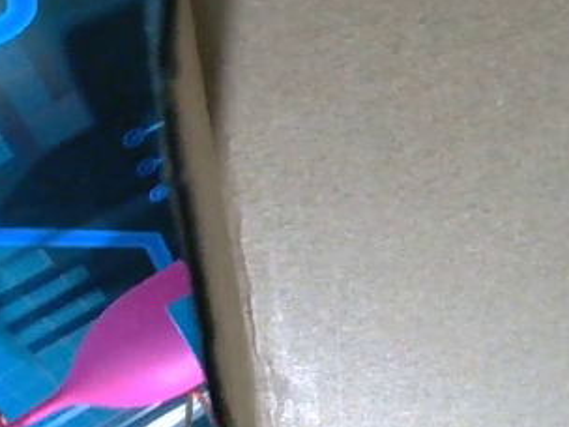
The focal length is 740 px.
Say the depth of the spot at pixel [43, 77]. 465 mm.
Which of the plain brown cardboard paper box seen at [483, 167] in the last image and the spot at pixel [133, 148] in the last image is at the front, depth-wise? The plain brown cardboard paper box seen at [483, 167] in the last image.
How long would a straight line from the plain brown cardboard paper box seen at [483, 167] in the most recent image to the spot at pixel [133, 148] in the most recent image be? 474 mm.
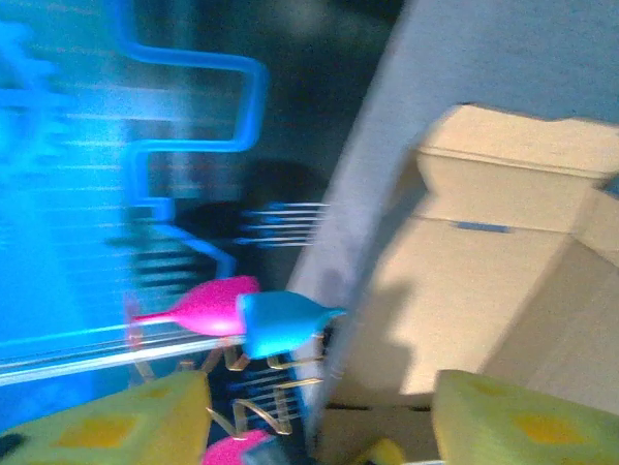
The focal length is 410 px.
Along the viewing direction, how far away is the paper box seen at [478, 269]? 261 mm.
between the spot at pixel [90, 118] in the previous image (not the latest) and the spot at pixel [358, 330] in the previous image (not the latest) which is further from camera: The spot at pixel [90, 118] in the previous image (not the latest).
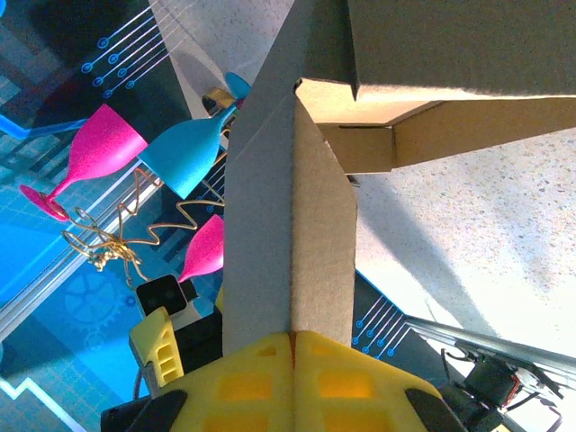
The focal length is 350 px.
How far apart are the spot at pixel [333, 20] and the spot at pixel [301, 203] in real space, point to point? 51 mm.
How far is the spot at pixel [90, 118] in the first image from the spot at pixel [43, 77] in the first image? 54 mm.
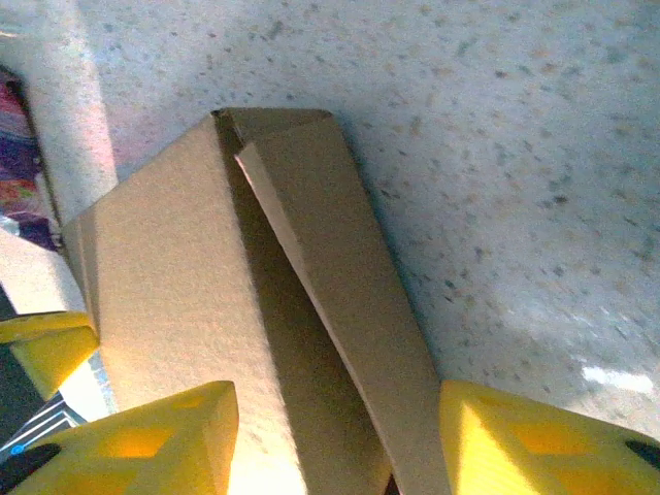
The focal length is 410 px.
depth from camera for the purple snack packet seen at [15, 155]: 293 mm.
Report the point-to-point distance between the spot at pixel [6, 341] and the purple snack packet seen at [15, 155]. 157 mm.
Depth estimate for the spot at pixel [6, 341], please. 209 mm.
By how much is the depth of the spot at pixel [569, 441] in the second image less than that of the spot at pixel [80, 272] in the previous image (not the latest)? 792 mm.
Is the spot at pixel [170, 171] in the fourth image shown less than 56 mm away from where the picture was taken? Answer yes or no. No.
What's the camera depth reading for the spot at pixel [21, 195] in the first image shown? 527 mm.
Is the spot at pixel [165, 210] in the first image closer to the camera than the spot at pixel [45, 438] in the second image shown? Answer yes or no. No.
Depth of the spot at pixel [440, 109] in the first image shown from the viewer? 97 mm.
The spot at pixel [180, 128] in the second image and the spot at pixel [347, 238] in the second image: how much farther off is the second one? 119 mm.
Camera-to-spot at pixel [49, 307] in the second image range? 700 mm.
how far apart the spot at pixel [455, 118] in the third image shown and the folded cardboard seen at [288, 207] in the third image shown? 188 mm.
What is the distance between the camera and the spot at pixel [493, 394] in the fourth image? 81 mm.
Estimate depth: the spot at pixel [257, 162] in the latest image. 99 mm.
